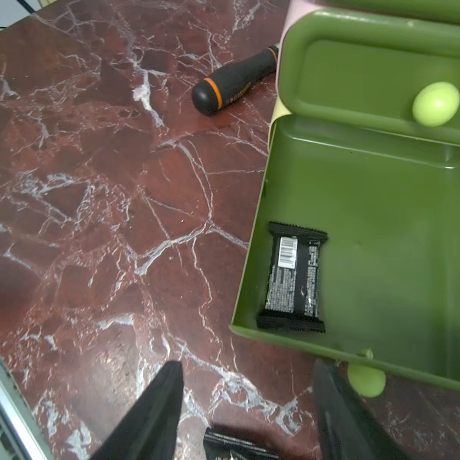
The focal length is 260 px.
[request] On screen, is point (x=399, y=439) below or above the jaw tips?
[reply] In the photo, point (x=399, y=439) is below the jaw tips.
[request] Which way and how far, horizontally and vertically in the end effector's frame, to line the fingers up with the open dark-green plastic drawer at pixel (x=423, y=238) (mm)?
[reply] Move the gripper 166 mm right and 31 mm down.
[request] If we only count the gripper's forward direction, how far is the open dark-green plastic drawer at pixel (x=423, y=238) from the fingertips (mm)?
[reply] About 153 mm, forward only.
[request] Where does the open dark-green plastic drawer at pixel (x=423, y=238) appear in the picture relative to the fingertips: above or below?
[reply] In the picture, the open dark-green plastic drawer at pixel (x=423, y=238) is above the fingertips.
